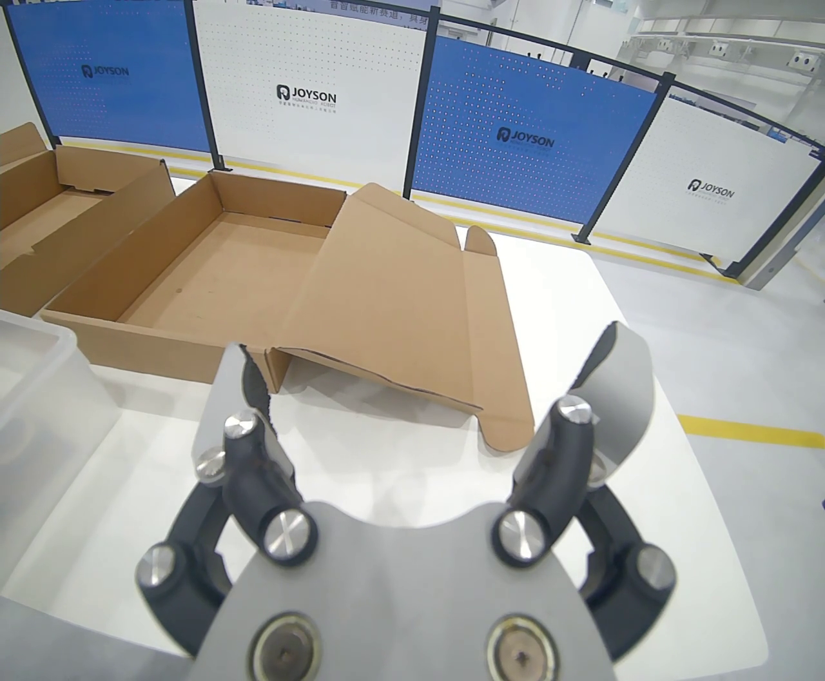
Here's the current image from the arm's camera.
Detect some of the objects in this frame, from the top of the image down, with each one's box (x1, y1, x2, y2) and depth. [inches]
- white partition panel: [195, 2, 425, 190], 78.2 in
- blue partition panel: [412, 37, 654, 223], 79.6 in
- white partition panel: [595, 97, 818, 261], 80.7 in
- open brown cardboard box: [43, 172, 533, 451], 14.0 in

